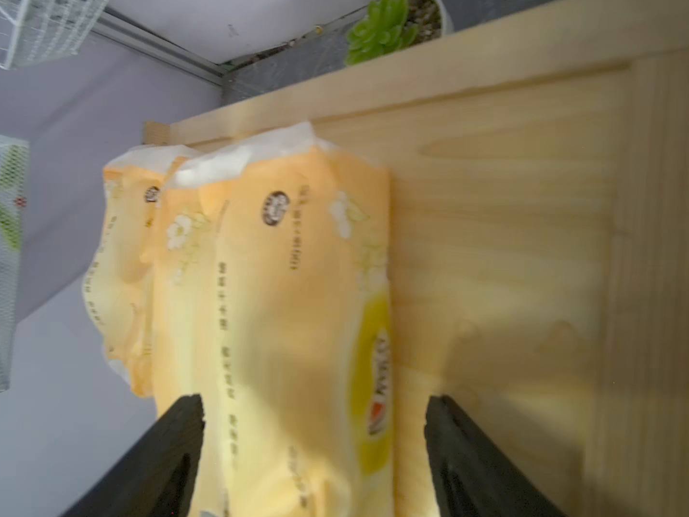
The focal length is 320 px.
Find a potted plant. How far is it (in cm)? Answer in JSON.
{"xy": [406, 19], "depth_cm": 24.7}
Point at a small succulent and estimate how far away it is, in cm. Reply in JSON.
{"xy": [381, 34], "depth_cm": 24.8}
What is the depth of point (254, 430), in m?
0.09
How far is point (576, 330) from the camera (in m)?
0.08
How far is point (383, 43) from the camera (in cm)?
24.7
